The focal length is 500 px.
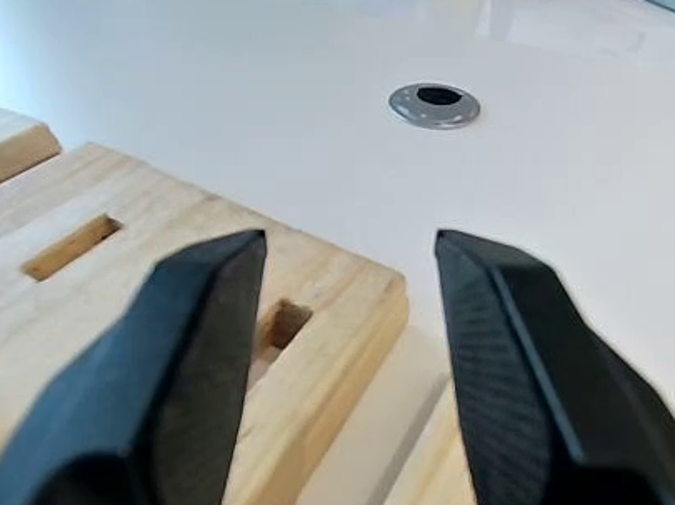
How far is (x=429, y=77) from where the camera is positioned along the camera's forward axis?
355 mm

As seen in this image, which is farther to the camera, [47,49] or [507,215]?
[47,49]

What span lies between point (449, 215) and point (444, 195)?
1.7 centimetres

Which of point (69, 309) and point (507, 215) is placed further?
point (507, 215)

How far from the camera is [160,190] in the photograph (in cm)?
21.2

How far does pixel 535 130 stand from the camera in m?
0.30

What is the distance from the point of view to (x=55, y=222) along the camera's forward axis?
0.20 meters

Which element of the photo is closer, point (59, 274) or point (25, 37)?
point (59, 274)

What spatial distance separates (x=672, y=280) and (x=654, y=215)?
45 mm

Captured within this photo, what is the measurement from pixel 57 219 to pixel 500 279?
184 mm

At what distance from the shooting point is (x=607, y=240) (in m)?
0.23

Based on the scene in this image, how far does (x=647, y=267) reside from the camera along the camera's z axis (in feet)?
0.71

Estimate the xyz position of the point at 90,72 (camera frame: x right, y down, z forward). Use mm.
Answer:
(-172, -126, 347)

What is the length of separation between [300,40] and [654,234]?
0.959 feet

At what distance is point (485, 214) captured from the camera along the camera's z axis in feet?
0.79

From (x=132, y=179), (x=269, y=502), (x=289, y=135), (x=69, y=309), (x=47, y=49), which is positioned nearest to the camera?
(x=269, y=502)

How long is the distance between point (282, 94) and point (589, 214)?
0.20m

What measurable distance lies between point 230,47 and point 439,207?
0.779 feet

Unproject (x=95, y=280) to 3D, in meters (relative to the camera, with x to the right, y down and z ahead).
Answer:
(-0.083, 0.010, 0.174)

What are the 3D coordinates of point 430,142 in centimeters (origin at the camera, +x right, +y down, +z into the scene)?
(5.4, -6.4, 28.9)

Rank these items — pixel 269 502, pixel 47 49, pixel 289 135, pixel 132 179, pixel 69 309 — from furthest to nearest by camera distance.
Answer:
pixel 47 49 > pixel 289 135 > pixel 132 179 > pixel 69 309 > pixel 269 502

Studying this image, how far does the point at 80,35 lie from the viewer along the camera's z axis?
0.40 metres

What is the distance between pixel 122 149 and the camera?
0.912 feet
